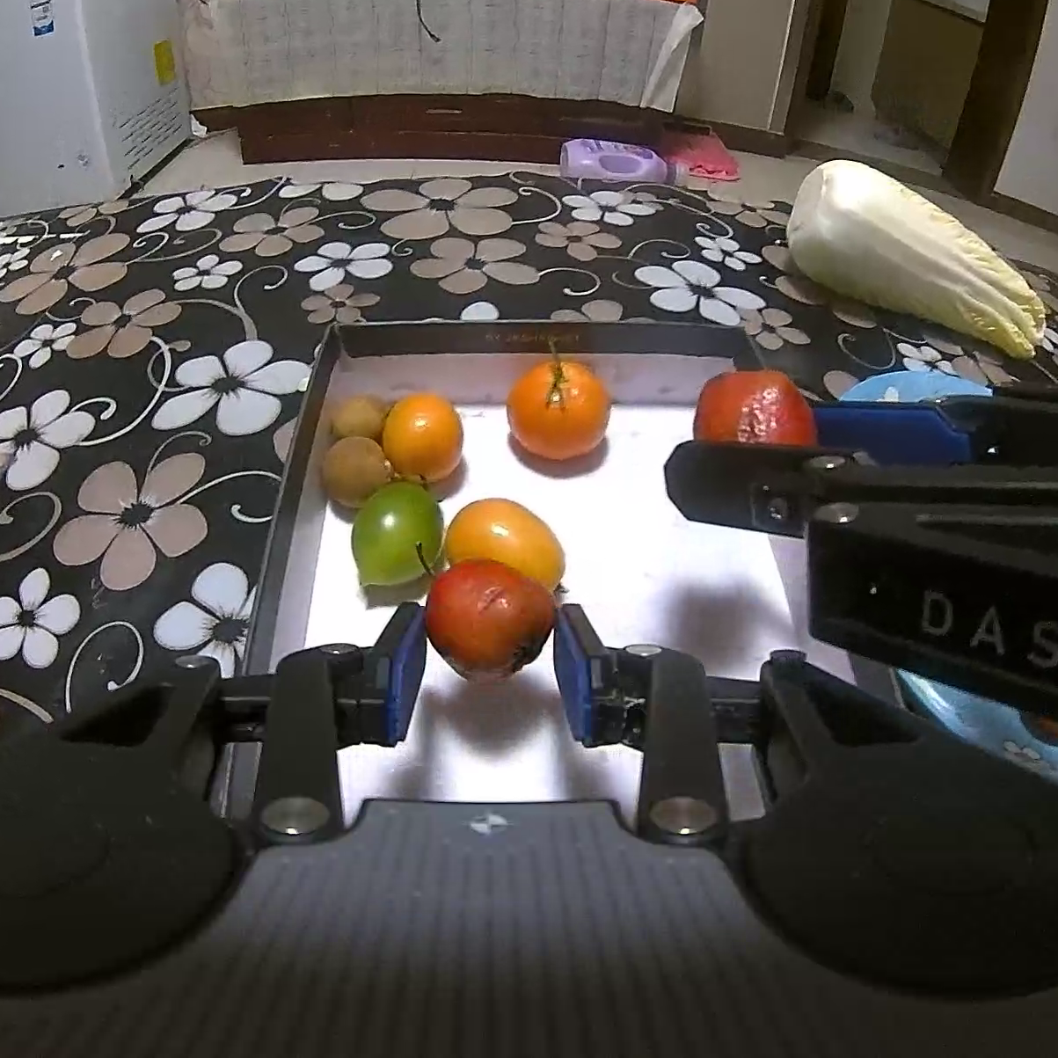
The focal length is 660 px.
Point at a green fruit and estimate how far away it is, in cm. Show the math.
Position in the image: (398, 533)
Edges: (397, 478), (397, 587)
Span in the image = 587 − 478 = 109 px
Physical span ≈ 3.6 cm
Distance = focal length × physical span / span in the image = 660 × 3.6 / 109 = 21.8 cm
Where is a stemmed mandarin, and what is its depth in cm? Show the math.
Position in the image: (559, 408)
Edges: (507, 399), (608, 421)
Span in the image = √((608 − 507)² + (421 − 399)²) = 103 px
Physical span ≈ 3.9 cm
Distance = focal length × physical span / span in the image = 660 × 3.9 / 103 = 25.0 cm
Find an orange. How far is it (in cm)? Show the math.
Position in the image: (423, 436)
Edges: (381, 435), (463, 441)
Span in the image = √((463 − 381)² + (441 − 435)²) = 82 px
Physical span ≈ 3.0 cm
Distance = focal length × physical span / span in the image = 660 × 3.0 / 82 = 24.1 cm
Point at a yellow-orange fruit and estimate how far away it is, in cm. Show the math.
Position in the image: (504, 540)
Edges: (449, 523), (563, 556)
Span in the image = √((563 − 449)² + (556 − 523)²) = 119 px
Physical span ≈ 3.7 cm
Distance = focal length × physical span / span in the image = 660 × 3.7 / 119 = 20.5 cm
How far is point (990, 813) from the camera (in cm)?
4.8
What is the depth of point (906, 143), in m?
2.384
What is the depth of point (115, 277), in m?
0.364
